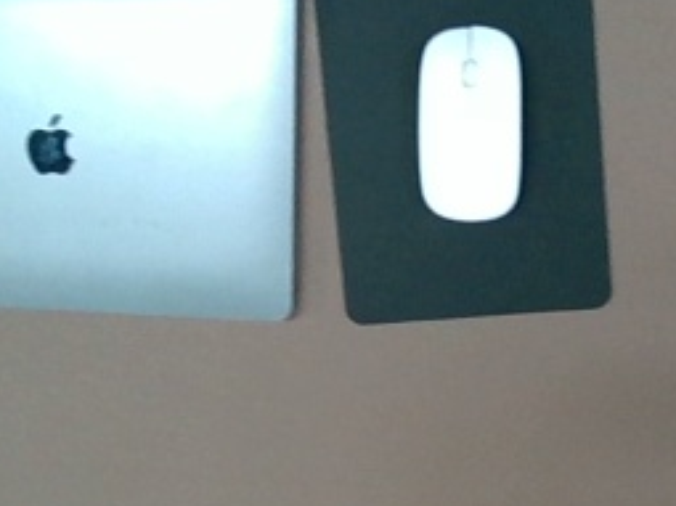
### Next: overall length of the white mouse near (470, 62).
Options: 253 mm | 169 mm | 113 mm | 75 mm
113 mm

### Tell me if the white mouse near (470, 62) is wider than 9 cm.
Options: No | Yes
No

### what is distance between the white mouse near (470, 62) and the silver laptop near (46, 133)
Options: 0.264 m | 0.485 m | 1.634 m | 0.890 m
0.264 m

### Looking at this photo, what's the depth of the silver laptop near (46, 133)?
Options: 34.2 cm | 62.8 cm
62.8 cm

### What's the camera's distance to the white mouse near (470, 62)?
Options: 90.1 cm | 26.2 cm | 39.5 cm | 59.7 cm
59.7 cm

